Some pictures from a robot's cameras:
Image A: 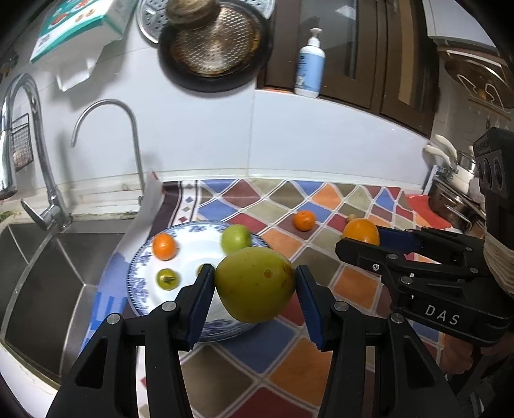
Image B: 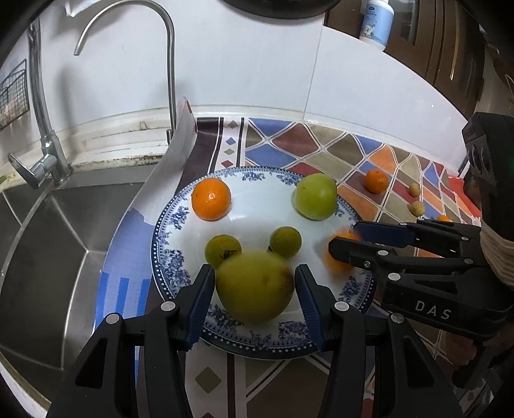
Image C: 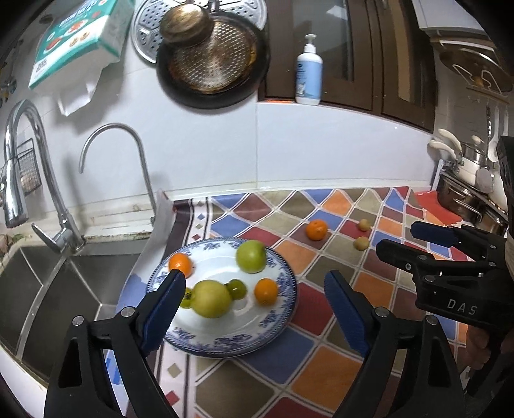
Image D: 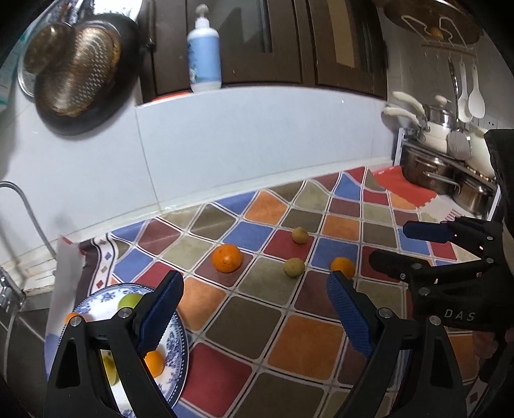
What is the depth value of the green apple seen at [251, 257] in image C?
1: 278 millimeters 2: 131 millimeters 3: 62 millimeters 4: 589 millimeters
1
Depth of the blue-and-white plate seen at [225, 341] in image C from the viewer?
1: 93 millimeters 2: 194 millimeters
2
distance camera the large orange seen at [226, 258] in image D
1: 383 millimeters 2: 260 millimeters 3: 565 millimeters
2
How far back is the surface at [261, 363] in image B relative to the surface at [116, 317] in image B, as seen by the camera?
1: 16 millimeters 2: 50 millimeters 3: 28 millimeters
2
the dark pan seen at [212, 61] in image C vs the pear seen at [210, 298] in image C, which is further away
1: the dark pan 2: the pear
1
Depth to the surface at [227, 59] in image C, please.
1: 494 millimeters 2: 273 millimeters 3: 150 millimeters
2
